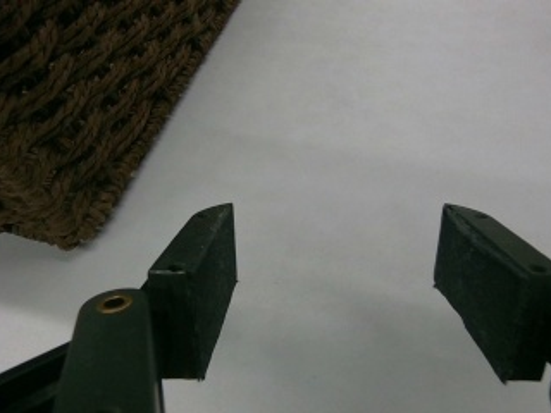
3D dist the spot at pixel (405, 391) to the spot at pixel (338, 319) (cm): 2.9
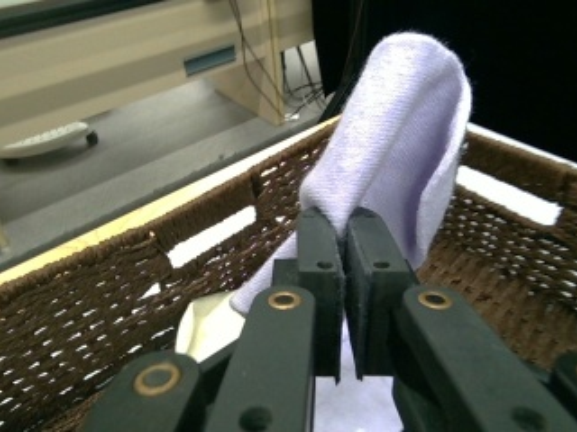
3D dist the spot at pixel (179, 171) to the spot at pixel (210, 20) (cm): 59.4
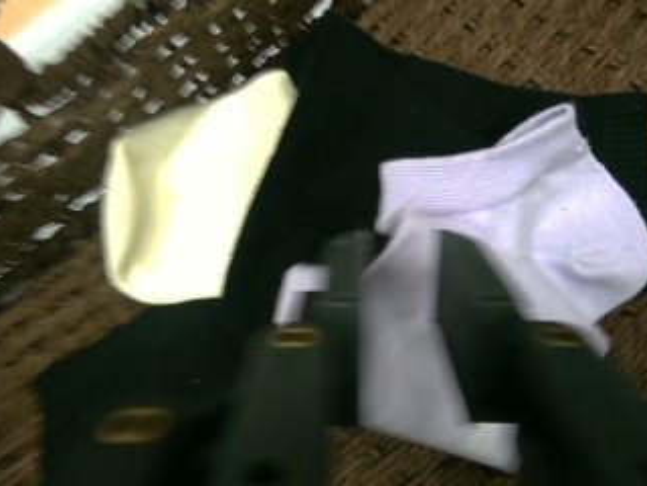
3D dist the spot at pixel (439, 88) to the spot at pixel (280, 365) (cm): 11.4
